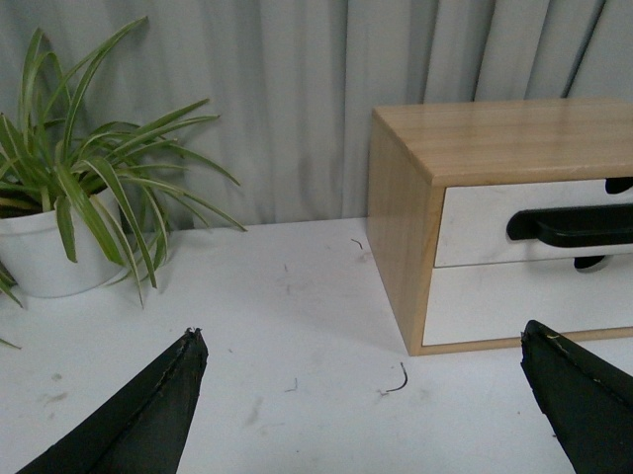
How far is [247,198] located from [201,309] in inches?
8.30

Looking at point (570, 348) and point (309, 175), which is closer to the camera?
point (570, 348)

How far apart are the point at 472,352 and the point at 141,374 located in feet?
1.325

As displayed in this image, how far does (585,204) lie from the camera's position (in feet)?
1.114

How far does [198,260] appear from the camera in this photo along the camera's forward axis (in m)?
0.578

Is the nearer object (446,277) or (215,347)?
(446,277)

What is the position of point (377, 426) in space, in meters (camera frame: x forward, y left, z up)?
(0.349, -0.054, -0.163)

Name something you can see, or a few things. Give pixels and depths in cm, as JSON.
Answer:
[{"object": "potted plant", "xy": [45, 252], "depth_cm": 46.5}]

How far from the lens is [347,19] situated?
501 mm

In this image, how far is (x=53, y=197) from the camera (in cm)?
47.7

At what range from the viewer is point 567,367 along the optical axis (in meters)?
0.083

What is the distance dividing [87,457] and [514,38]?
0.613 metres

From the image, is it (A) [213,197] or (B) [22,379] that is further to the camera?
(A) [213,197]

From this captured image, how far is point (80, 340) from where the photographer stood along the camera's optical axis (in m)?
0.443

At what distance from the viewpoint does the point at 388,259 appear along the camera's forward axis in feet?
1.580

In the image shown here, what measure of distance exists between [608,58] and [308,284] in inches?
20.05

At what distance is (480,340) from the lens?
0.413 metres

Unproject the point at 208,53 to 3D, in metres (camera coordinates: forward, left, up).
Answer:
(0.510, 0.140, 0.246)
